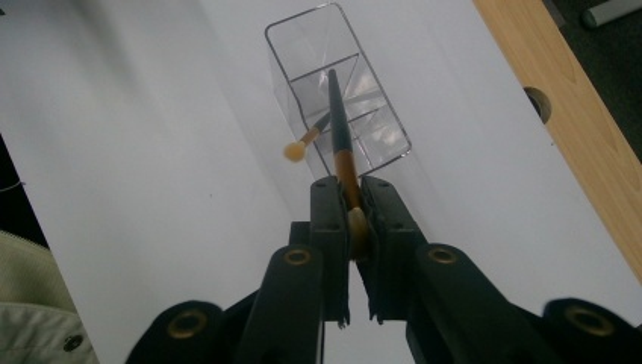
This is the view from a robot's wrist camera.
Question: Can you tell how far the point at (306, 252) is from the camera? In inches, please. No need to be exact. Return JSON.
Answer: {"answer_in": 3}

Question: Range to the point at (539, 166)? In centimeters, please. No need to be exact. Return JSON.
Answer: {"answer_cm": 35}

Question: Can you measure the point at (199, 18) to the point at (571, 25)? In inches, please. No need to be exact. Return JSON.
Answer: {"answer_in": 55}

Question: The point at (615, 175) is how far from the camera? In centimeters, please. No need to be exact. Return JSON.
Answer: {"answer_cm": 38}

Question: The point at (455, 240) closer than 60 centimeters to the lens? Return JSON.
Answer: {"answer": true}

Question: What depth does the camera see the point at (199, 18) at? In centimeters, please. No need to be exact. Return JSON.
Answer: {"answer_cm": 34}

